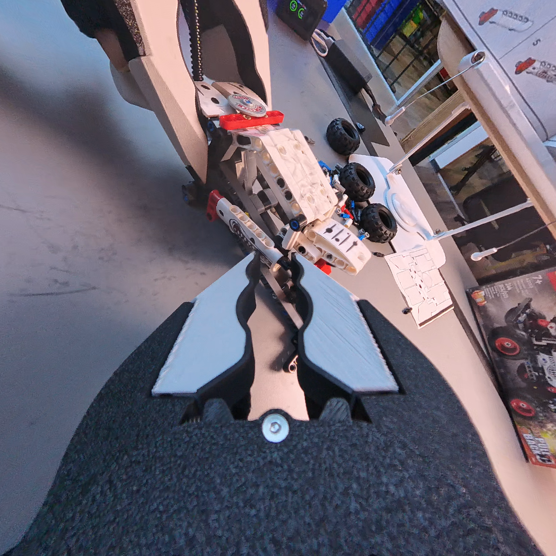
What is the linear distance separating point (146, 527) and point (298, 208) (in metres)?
0.129

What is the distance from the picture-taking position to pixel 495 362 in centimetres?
38.0

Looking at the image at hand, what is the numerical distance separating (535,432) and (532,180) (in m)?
0.342

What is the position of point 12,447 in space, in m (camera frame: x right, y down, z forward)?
(-0.114, 0.073, 0.100)

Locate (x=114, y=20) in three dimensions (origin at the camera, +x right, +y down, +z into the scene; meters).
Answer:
(-0.068, -0.107, 0.097)

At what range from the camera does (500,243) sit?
68.04 inches

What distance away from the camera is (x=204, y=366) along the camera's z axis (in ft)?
0.227

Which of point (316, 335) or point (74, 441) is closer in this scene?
point (74, 441)

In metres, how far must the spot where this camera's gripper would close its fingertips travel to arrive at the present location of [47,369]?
0.133

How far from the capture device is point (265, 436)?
51 mm

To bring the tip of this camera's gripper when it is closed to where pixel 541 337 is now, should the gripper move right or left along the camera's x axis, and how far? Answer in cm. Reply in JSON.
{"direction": "right", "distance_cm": 38.5}

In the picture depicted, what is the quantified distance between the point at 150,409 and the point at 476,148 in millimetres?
4310

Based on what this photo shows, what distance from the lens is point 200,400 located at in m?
0.062

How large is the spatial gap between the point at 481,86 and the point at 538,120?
0.216 ft

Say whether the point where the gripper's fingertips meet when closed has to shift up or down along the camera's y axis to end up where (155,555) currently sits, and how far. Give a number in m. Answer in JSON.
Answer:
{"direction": "down", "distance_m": 0.058}

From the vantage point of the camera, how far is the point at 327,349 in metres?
0.075

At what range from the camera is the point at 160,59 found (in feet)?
0.355

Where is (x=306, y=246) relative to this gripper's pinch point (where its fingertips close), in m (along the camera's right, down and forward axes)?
(0.018, -0.005, -0.007)

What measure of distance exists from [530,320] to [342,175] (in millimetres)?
362

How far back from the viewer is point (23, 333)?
11.4 centimetres

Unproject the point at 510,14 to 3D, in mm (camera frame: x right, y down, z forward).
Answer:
(230, -262, 232)

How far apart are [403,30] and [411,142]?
300.4 cm

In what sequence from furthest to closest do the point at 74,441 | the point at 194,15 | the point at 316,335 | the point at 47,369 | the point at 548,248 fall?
1. the point at 548,248
2. the point at 194,15
3. the point at 47,369
4. the point at 316,335
5. the point at 74,441

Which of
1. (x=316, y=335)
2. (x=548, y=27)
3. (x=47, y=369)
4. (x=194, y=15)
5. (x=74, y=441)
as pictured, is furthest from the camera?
(x=548, y=27)

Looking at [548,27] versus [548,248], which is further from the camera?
[548,248]

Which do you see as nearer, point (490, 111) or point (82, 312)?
point (82, 312)

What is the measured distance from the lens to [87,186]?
15.3 cm
